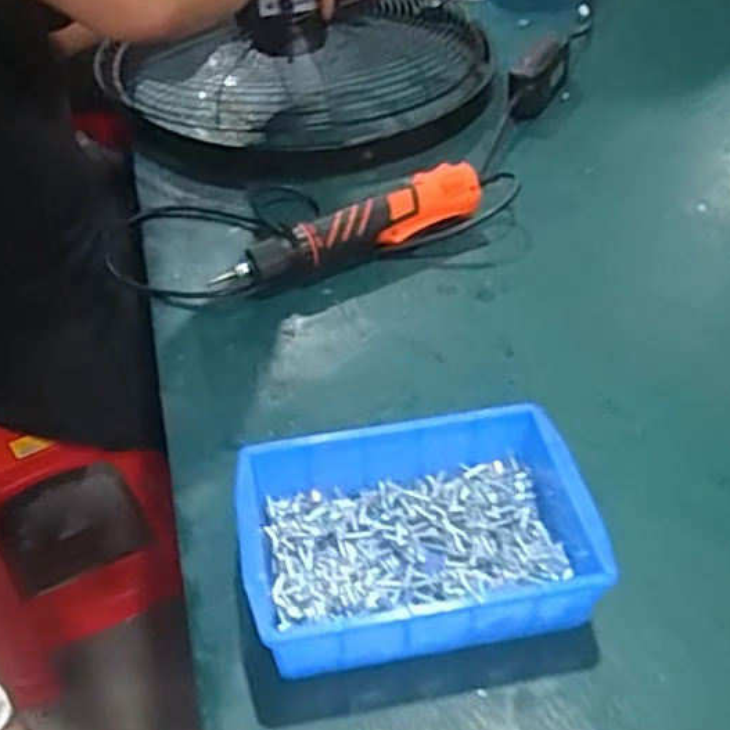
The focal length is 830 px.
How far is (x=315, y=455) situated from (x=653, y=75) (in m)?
0.714

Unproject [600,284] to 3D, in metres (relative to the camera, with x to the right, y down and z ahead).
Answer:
(0.200, -0.068, 0.717)

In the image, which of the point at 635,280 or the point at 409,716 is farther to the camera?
the point at 635,280

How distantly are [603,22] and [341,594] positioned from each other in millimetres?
894

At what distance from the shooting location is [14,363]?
2.933 feet

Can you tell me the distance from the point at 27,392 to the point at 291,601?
1.826 feet

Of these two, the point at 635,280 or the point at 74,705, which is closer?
the point at 635,280

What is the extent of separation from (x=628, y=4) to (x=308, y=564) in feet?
3.120

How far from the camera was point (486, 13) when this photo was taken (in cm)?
108.4

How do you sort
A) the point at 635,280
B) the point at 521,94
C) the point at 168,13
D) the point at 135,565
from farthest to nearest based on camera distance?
the point at 135,565, the point at 521,94, the point at 635,280, the point at 168,13

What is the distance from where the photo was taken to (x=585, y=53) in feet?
3.312

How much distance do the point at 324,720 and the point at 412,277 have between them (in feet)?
1.285

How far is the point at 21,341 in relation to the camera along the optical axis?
2.919ft

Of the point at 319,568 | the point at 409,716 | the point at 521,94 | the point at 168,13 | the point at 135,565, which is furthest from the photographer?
the point at 135,565

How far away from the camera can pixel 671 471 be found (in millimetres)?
584

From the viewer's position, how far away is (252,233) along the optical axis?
77.6 centimetres

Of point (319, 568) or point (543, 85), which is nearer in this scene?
point (319, 568)

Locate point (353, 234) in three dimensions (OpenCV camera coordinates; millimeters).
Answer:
(-10, -111, 720)

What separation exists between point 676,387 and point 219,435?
1.119 ft

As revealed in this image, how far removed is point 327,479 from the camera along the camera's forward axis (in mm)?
526

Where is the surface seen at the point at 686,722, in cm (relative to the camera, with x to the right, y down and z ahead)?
(17.6, 19.6, 45.2)

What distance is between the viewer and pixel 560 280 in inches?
28.33

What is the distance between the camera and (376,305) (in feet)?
2.301
